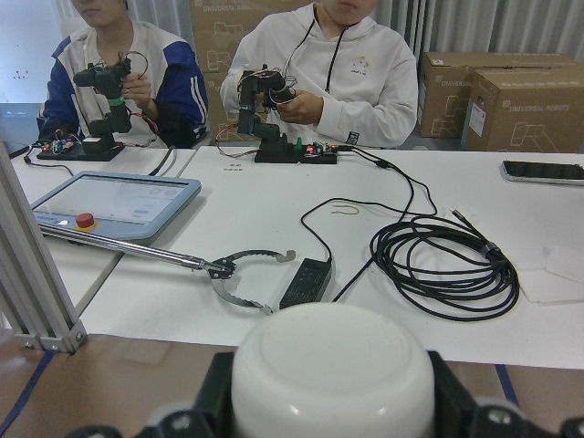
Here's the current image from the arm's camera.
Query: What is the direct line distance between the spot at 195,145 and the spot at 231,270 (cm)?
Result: 77 centimeters.
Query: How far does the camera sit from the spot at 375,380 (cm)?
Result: 11 centimeters.
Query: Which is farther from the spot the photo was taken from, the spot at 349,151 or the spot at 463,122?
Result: The spot at 463,122.
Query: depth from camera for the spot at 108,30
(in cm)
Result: 124 centimeters.
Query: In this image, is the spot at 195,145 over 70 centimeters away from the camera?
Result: Yes.
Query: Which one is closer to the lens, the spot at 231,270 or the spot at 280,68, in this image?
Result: The spot at 231,270.
